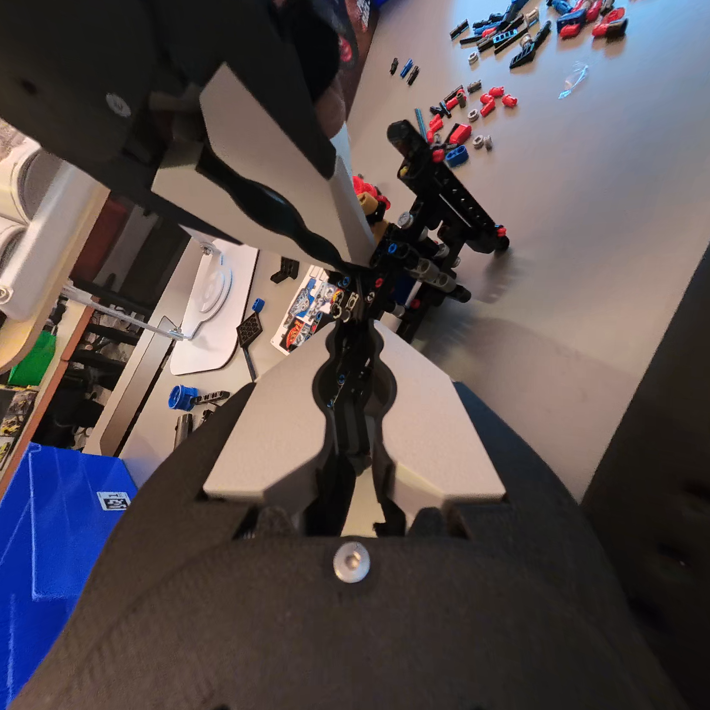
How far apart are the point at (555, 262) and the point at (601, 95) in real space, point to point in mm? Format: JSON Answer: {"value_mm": 110}
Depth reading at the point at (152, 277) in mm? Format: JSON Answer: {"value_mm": 1269}
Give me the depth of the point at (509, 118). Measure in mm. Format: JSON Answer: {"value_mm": 212}
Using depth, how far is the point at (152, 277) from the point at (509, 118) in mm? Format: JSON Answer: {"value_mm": 1446}
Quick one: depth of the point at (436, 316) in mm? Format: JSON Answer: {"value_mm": 199}
